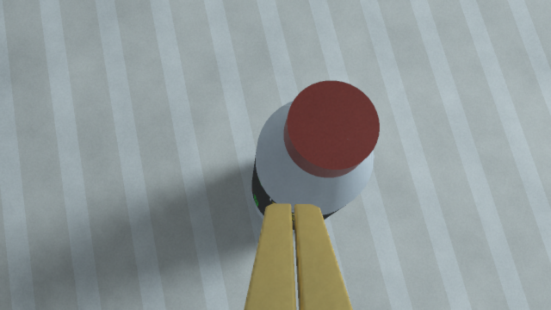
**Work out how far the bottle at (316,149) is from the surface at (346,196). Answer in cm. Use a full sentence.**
The actual distance between the bottle at (316,149) and the surface at (346,196) is close to 3.7 centimetres.

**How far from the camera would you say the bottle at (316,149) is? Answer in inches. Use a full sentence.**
The bottle at (316,149) sits 6.0 inches from the camera.

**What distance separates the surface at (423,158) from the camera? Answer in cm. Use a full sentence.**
The range from the camera to the surface at (423,158) is 28.4 centimetres.

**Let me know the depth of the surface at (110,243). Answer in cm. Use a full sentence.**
The surface at (110,243) appears at a camera distance of 25.9 centimetres.

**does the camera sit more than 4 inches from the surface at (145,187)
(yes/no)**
yes

